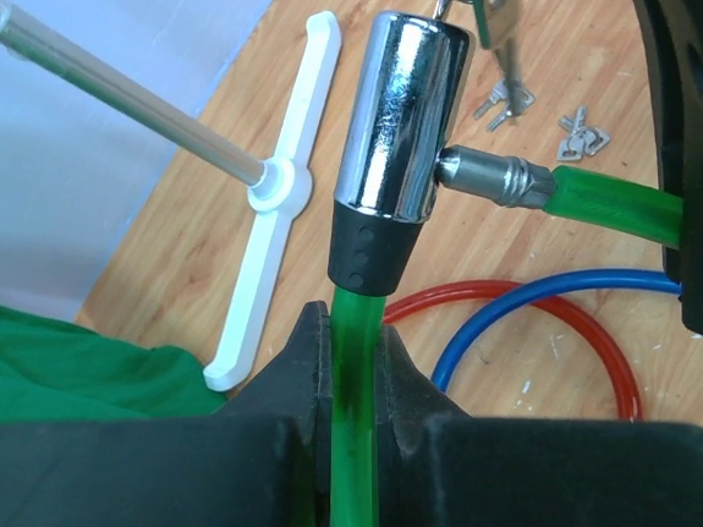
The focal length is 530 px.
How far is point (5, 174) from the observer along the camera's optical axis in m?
0.53

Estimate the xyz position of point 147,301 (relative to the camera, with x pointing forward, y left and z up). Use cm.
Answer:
(57.2, 22.0, -4.1)

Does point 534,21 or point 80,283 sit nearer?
point 534,21

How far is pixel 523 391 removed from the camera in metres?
0.33

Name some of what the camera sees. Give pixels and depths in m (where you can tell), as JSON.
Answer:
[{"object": "chrome lock", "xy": [402, 105], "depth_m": 0.106}, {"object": "green cable", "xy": [352, 481]}]

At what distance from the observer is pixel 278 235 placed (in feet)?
1.56

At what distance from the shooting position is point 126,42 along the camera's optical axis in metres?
0.55

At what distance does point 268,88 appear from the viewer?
1.897 ft

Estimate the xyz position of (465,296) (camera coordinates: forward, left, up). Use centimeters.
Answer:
(36.4, -7.9, -2.3)

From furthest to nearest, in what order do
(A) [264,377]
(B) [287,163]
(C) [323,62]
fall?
(C) [323,62]
(B) [287,163]
(A) [264,377]

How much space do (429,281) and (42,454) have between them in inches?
14.47

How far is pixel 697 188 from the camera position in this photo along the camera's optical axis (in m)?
0.10

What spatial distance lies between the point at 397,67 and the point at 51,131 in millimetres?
547

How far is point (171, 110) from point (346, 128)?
167 mm

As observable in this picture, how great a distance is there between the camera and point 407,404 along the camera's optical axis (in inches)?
3.39

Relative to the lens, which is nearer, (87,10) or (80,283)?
(87,10)

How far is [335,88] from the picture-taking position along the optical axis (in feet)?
1.70

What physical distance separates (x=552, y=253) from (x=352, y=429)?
270mm
